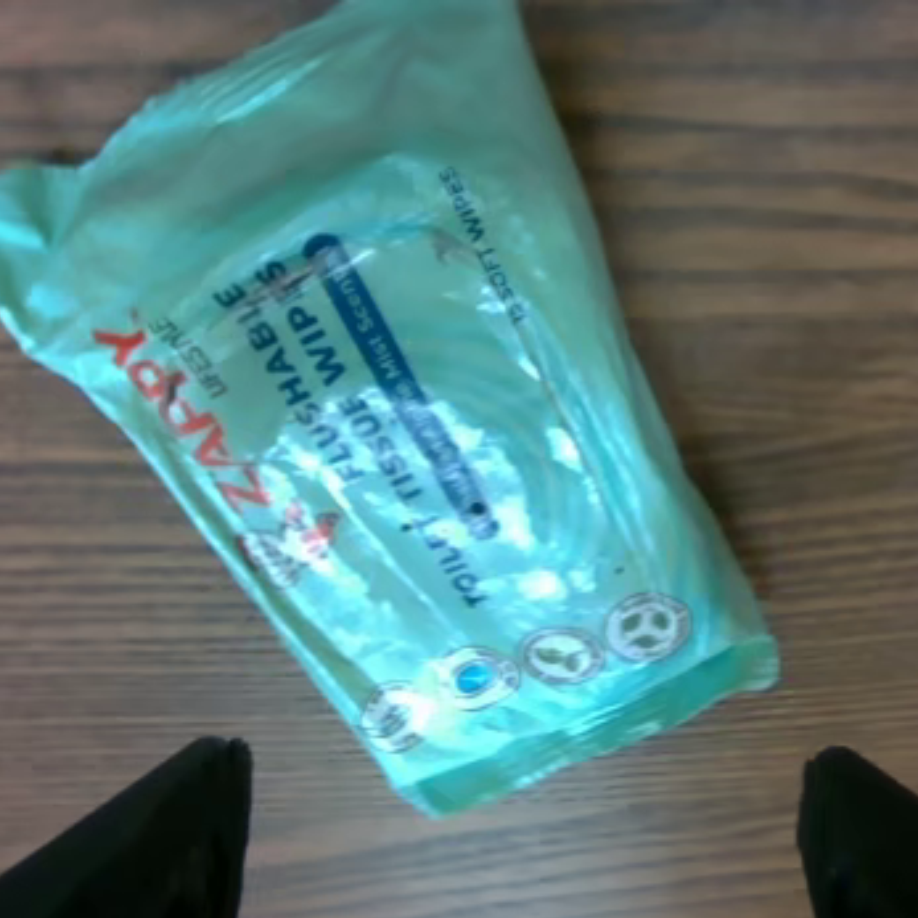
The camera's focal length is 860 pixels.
Hey, is the pale green soft-plastic wipes pack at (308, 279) within 6 inches of your fingertips right now? Return a boolean.
true
